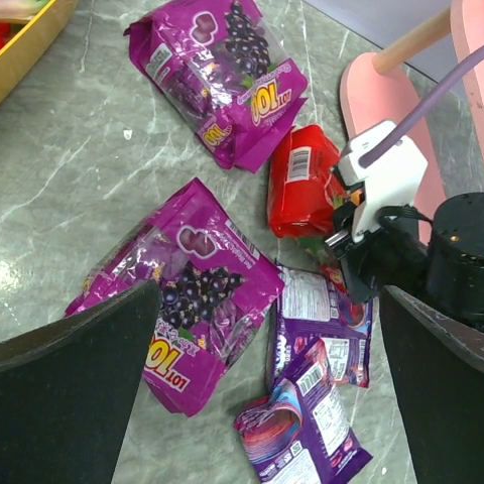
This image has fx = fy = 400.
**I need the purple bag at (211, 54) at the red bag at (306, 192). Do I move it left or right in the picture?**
Right

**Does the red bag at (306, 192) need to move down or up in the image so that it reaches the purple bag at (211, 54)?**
Up

